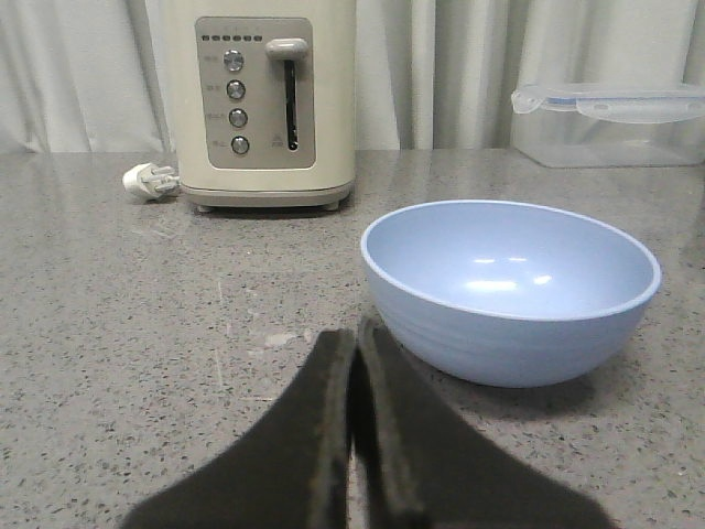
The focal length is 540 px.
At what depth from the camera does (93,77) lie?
2.080 ft

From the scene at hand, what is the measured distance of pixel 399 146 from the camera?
2.284 ft

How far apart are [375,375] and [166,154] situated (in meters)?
0.619

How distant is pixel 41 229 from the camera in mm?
429

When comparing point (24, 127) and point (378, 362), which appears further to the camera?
point (24, 127)

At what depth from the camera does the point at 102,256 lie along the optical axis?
38.2cm

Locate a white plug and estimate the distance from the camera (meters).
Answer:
(149, 180), 0.474 meters

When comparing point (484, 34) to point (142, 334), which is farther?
point (484, 34)

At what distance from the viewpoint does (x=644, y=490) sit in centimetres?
19.5

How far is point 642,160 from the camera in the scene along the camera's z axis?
0.598 m

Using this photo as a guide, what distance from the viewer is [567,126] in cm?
57.6

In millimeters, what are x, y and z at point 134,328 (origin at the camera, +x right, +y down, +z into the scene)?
(-118, 48, 294)

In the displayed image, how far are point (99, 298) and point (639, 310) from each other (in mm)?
286

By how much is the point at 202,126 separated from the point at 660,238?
0.360 m

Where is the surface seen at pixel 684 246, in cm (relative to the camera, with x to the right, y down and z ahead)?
(24.4, 0.5, 40.2)

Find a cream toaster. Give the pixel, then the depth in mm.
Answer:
[262, 101], 405 mm

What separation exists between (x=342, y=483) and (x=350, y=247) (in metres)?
0.328

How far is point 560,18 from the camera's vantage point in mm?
661
